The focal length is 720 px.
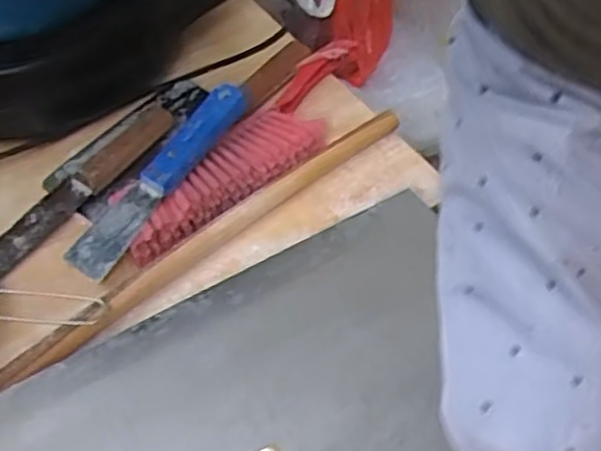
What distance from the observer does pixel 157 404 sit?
0.497 meters

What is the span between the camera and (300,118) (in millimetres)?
719

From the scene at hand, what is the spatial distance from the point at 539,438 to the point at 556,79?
0.573 feet

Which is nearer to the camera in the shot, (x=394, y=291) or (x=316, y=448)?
(x=316, y=448)

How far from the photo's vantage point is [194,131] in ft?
2.080

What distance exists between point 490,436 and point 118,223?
36.4 cm

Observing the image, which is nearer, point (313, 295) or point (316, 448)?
point (316, 448)

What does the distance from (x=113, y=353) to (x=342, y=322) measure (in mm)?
169

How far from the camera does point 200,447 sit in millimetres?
476

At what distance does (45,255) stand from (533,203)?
43.2 cm

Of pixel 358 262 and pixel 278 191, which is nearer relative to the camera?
pixel 358 262

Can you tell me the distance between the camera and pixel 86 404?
49.3 centimetres

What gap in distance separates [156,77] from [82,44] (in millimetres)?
99

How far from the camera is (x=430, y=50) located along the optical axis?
118.4 cm

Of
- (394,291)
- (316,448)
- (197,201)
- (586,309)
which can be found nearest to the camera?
(586,309)

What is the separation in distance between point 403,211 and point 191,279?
0.188 meters

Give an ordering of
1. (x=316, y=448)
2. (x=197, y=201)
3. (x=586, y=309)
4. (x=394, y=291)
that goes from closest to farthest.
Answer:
(x=586, y=309), (x=316, y=448), (x=394, y=291), (x=197, y=201)

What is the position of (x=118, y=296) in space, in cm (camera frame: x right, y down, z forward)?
(-14.4, 5.6, 57.0)

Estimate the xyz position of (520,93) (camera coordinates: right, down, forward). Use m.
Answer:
(0.106, -0.064, 0.351)

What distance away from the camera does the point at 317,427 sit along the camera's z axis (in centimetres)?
48.5

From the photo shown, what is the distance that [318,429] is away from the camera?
0.483 metres

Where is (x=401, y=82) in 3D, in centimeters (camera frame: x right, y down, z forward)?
(16.5, -23.4, 118.9)

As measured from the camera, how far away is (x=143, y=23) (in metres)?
0.707
